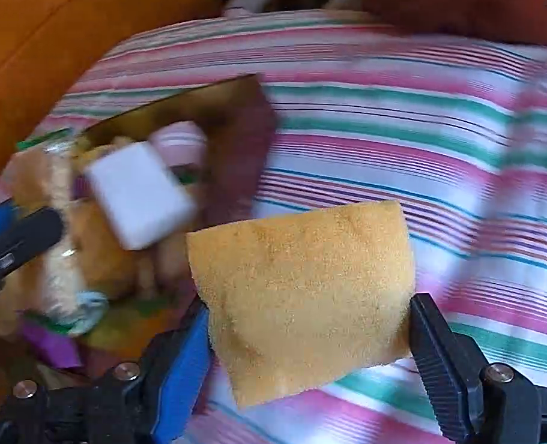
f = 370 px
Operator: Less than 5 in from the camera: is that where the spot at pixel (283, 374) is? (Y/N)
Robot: Y
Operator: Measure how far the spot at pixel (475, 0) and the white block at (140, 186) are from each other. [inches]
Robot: about 12.9 in
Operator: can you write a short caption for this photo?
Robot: a gripper holds a tan, spongy-looking block above a striped cloth, beside an open box of assorted items.
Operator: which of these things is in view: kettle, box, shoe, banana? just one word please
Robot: box
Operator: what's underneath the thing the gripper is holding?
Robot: a striped cloth
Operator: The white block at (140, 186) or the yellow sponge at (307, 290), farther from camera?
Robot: the white block
